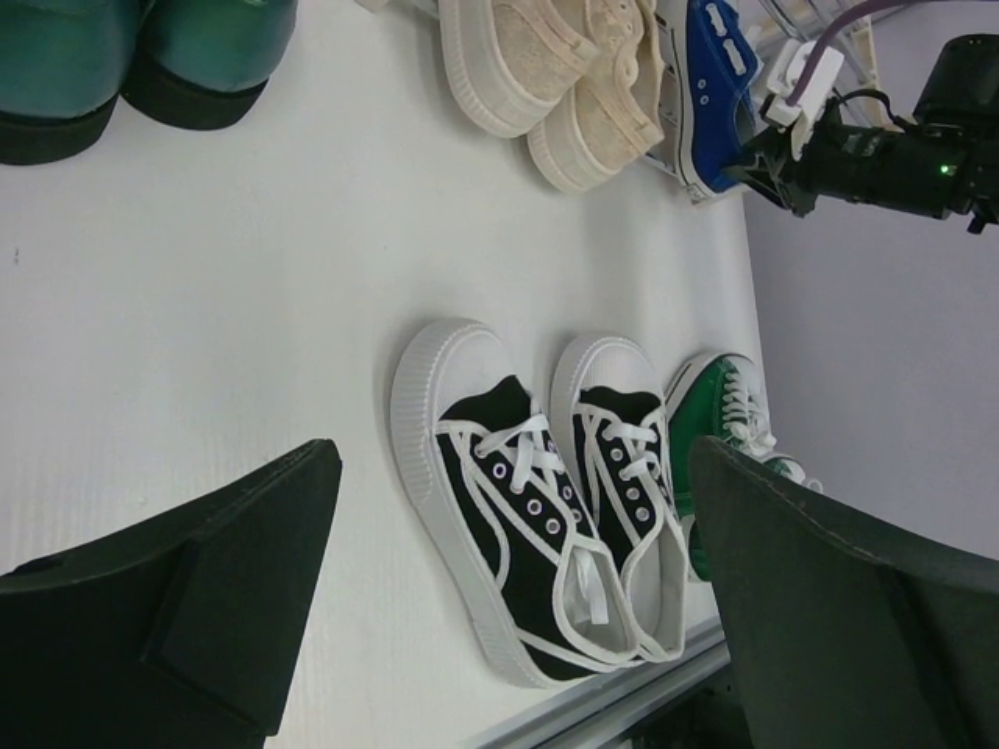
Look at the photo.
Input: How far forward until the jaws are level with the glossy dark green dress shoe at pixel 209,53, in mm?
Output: 198mm.
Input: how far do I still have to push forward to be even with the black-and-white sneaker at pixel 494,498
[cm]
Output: Approx. 9.2cm.
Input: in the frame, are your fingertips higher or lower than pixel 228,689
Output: In the frame, the fingertips appear higher than pixel 228,689.
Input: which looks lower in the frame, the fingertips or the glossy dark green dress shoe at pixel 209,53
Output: The fingertips are lower in the frame.
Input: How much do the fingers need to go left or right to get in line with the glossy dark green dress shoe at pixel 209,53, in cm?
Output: Roughly 13.5cm to the left for the glossy dark green dress shoe at pixel 209,53.
